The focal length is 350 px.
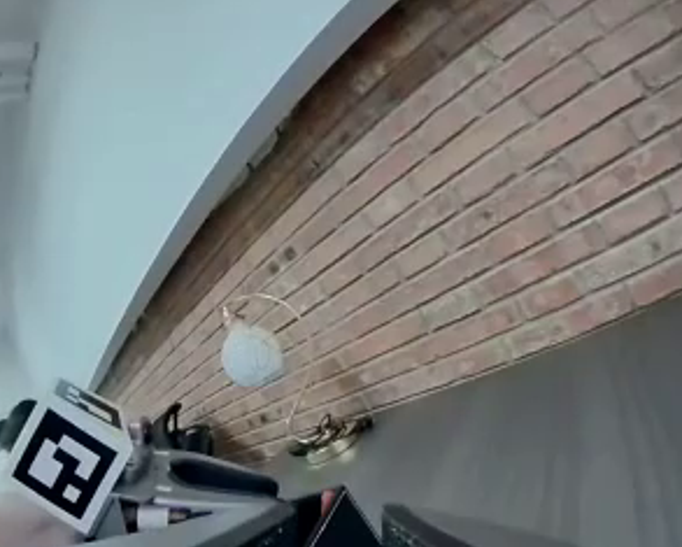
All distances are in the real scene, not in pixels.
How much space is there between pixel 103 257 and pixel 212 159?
29.40 inches

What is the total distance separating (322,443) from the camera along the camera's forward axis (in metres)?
0.697

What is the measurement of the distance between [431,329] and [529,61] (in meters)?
0.518

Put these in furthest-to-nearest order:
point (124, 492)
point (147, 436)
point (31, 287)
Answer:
point (31, 287) > point (147, 436) > point (124, 492)

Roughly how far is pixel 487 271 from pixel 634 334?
267 millimetres

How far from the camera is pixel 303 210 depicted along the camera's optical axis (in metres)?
0.814

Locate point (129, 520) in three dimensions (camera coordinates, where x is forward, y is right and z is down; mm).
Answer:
(167, -137, 151)

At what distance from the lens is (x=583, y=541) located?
19.0cm

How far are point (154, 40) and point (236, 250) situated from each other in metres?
0.595

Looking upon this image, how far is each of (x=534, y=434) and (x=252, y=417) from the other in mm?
973

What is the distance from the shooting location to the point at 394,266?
0.721 metres

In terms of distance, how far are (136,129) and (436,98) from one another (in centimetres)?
78.9

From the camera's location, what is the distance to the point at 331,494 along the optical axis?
0.261 m

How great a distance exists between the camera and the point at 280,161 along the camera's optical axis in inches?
32.23

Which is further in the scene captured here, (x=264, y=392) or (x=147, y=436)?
(x=264, y=392)

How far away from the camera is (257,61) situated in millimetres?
629

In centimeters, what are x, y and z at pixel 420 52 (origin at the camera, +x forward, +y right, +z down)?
(60.3, 14.2, -40.7)

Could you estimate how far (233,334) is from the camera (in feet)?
2.377

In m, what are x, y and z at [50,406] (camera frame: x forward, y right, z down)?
(0.159, -0.170, 0.070)

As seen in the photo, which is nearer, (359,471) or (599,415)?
(599,415)

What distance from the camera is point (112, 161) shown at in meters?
0.992

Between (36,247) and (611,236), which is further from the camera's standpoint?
(36,247)

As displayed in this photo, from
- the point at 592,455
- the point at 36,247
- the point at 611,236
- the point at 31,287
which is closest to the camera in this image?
the point at 592,455
